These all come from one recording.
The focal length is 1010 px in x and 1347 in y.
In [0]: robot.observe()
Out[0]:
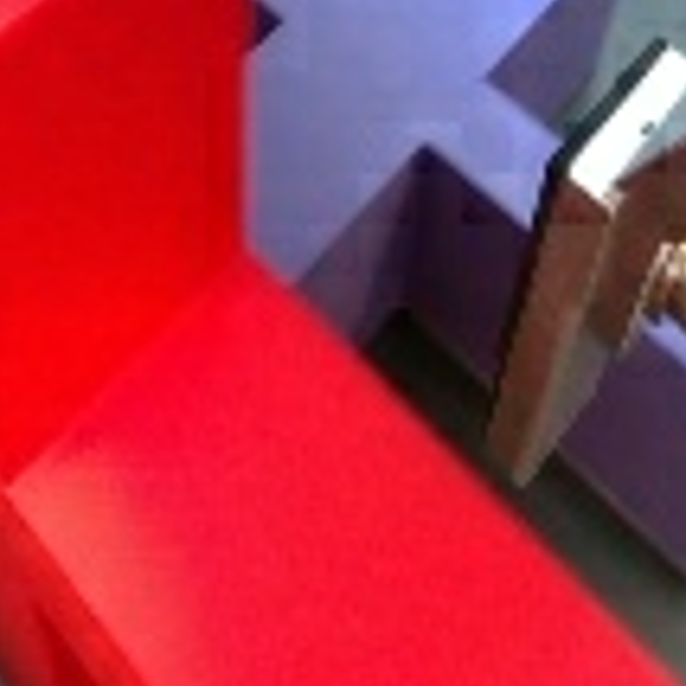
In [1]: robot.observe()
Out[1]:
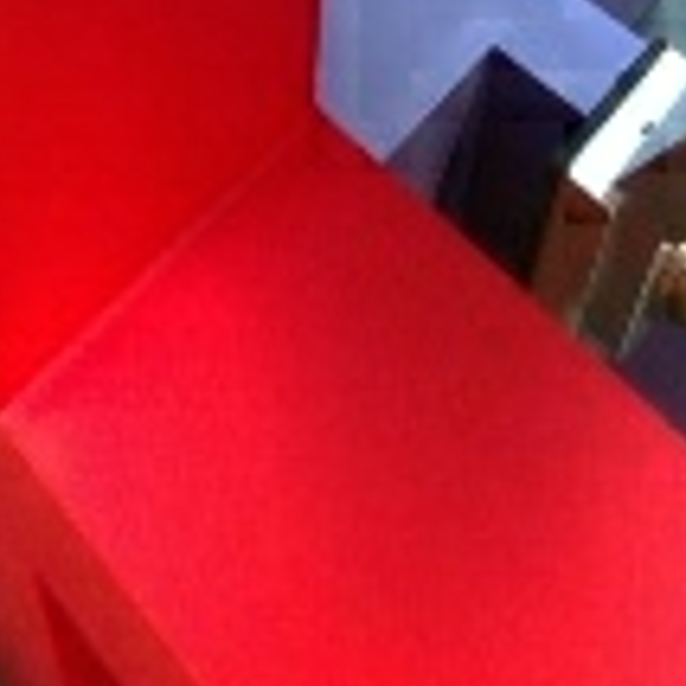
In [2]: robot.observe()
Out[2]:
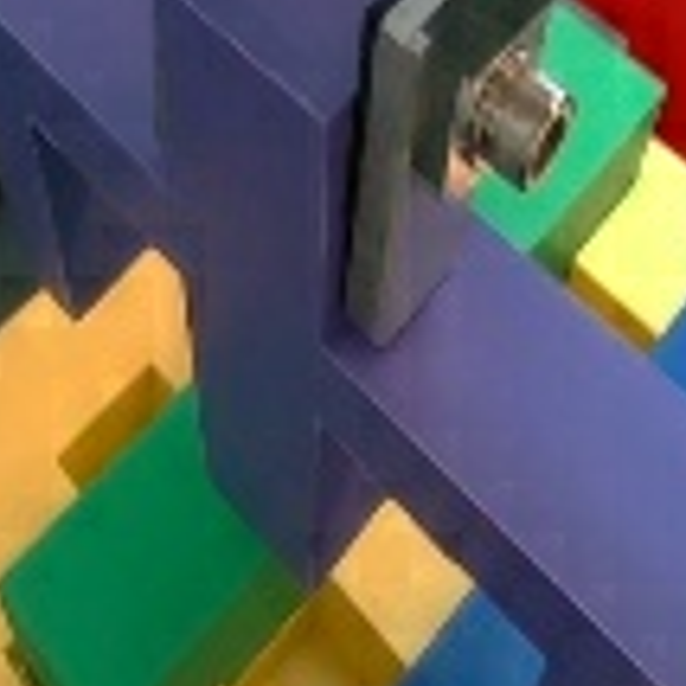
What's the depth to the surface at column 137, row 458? Approximately 21.9 centimeters
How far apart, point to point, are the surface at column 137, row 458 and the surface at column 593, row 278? Approximately 13.9 centimeters
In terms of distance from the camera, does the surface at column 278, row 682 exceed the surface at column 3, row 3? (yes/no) Yes
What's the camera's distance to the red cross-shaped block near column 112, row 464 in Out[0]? Approximately 8.6 centimeters
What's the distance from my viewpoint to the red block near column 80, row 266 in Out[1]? Approximately 6.1 centimeters
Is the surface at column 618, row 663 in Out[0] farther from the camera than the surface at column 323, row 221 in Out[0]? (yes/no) No
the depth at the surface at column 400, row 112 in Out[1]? Approximately 13.0 centimeters
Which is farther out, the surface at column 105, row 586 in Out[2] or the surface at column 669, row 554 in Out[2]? The surface at column 105, row 586 in Out[2]
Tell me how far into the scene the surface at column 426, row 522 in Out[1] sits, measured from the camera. Approximately 6.0 centimeters
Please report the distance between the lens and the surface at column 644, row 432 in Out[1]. Approximately 6.5 centimeters
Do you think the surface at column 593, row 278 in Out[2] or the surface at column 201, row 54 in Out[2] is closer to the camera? The surface at column 201, row 54 in Out[2]
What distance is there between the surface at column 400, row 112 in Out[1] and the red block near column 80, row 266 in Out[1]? Approximately 7.5 centimeters
